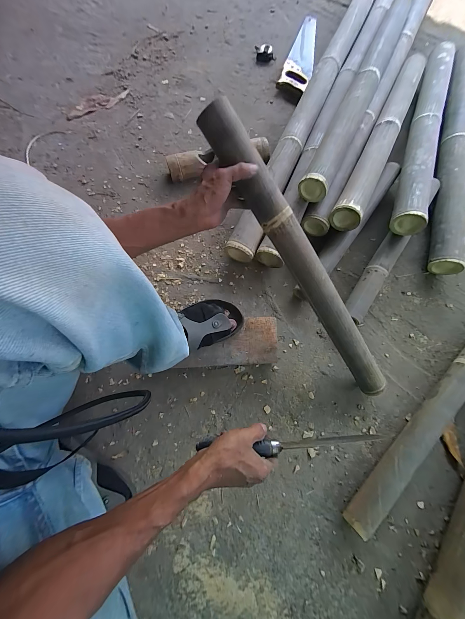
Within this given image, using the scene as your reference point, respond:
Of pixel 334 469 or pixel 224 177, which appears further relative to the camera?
pixel 334 469

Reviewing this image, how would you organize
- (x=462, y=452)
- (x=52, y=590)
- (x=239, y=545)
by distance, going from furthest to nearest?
(x=462, y=452) > (x=239, y=545) > (x=52, y=590)

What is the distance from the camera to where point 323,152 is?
0.68 meters

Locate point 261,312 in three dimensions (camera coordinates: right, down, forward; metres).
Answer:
(0.083, 0.007, 0.682)

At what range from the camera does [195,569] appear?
1.725 feet

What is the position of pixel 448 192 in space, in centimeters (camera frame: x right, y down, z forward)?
(68.2, -37.2, 74.4)

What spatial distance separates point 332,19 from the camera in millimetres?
1110

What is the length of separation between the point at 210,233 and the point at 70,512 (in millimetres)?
682

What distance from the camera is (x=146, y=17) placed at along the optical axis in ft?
3.24

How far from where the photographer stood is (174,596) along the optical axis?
517 mm

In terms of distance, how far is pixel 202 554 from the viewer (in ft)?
1.75

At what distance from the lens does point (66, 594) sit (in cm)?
22.0

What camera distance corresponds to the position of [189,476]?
0.31m

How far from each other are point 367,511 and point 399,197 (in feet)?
2.65

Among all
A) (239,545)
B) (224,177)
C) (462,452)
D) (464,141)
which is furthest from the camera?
(464,141)

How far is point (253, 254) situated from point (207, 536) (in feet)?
2.27

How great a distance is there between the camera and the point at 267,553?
0.54m

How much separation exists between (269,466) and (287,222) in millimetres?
412

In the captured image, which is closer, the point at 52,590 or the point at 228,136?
the point at 52,590

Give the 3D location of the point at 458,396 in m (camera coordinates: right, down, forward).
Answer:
(0.565, 0.218, 0.607)

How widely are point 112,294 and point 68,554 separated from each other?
11.01 inches

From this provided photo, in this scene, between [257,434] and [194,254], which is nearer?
[257,434]

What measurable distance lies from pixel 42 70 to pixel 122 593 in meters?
1.62
